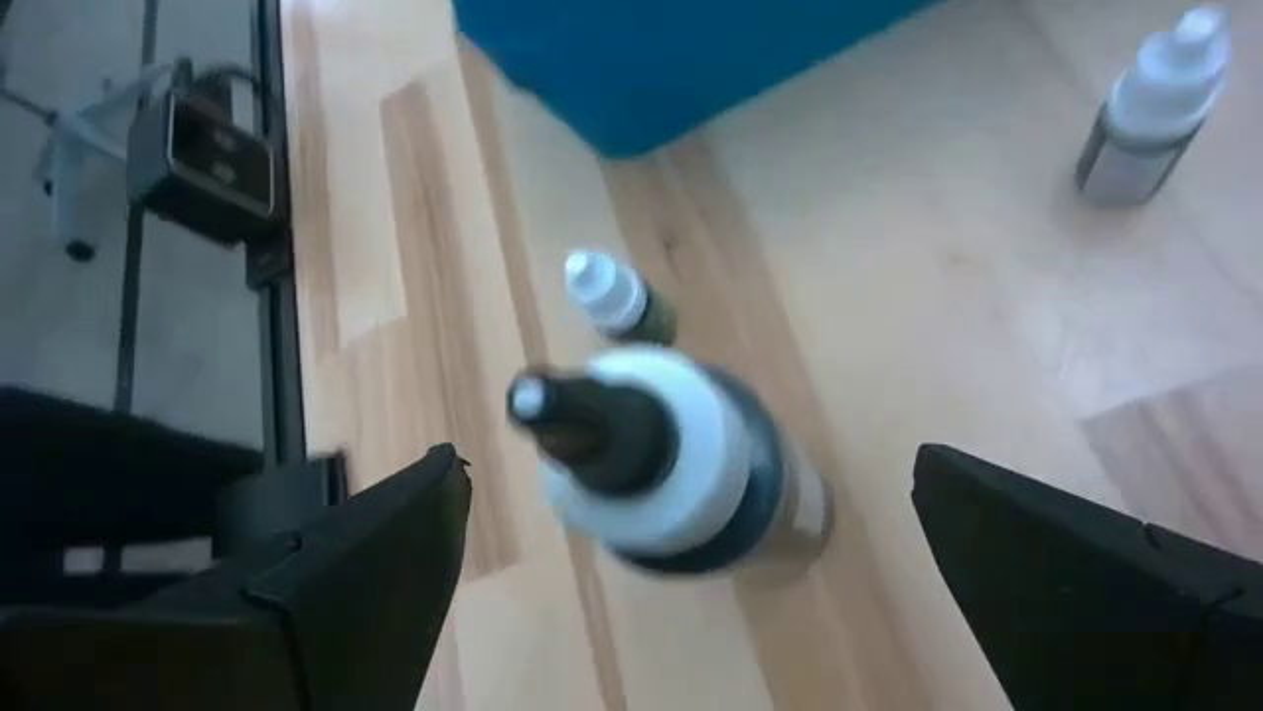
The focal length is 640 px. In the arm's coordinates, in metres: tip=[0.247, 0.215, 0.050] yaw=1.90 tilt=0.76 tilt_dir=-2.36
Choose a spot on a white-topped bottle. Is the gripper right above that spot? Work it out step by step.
White-topped bottle: at (1165, 95)
Where the gripper would land: (695, 469)
Error right in the picture ≈ 0.090 m
Error up in the picture ≈ 0.074 m
Picture right, in the arm's axes = (cos(yaw), sin(yaw)) = (cos(1.90), sin(1.90)) = (-0.323, 0.946)
Picture up, in the arm's axes = (-sin(yaw), cos(yaw)) = (-0.946, -0.323)
Move = error right · picture right + error up · picture up = 0.090 · (-0.323, 0.946) + 0.074 · (-0.946, -0.323) = (-0.099, 0.061) m
New position = tip + move = (0.247, 0.215) + (-0.099, 0.061) = (0.148, 0.276) m
Length of the move = √((-0.099)² + 0.061²) = 0.116 m
Lined up (within 0.02 m)? 0.116 ≥ 0.02, so no
